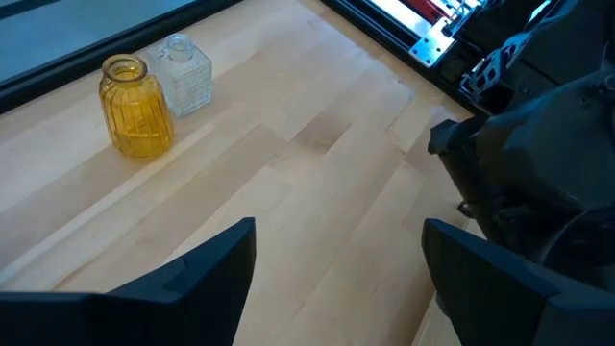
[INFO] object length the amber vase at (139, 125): 11.2 centimetres.
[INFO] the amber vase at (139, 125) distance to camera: 31.6 centimetres.
